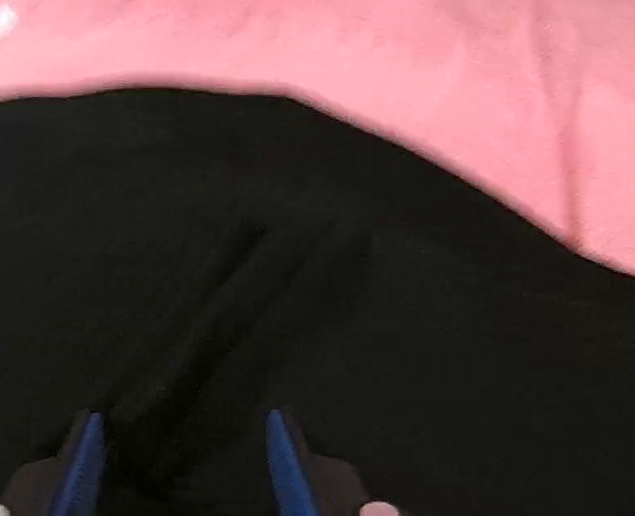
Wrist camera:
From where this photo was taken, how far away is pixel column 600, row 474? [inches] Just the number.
5.4
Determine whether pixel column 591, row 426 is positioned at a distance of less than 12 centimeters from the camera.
no
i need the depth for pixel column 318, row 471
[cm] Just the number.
9.4
